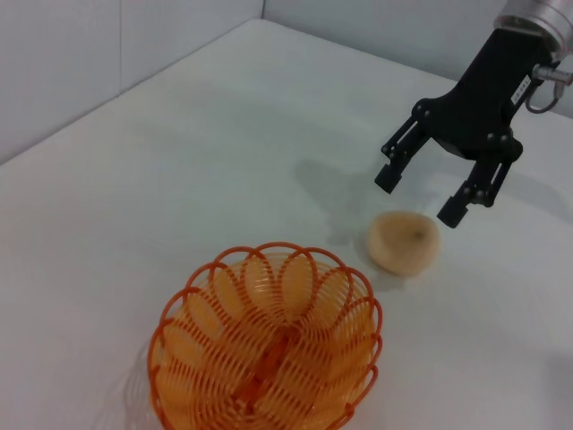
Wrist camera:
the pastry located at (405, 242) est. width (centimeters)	6.5
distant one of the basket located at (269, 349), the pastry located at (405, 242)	pastry
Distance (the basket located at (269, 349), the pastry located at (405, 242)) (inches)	6.9
